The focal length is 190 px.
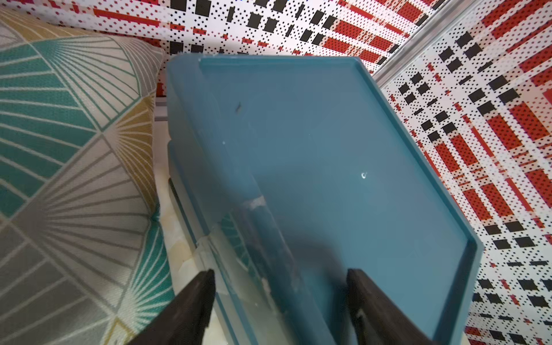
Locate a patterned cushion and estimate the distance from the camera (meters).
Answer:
(65, 167), 0.127 meters

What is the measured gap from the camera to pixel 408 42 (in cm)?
46.9

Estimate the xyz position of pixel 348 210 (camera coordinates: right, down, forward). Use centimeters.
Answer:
(4.2, 2.2, 11.7)

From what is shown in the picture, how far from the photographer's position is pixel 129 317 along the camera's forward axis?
12.6 cm

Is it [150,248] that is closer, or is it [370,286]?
[370,286]

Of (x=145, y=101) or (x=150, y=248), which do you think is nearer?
(x=150, y=248)

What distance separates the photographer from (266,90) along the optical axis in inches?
4.84

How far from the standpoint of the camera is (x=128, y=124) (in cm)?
17.6

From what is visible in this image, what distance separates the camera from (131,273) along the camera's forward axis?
0.448 ft

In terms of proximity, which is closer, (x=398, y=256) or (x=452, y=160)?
(x=398, y=256)

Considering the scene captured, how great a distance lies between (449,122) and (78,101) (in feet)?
2.098

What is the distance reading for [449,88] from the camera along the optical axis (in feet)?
1.472

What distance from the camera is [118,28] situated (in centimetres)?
25.3

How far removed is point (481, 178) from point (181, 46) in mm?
647

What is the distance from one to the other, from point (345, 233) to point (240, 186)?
0.065m

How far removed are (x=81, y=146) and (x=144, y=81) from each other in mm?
109

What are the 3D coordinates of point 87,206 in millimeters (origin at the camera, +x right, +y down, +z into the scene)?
(-128, 23, 129)

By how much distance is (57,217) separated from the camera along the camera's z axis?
0.381 feet
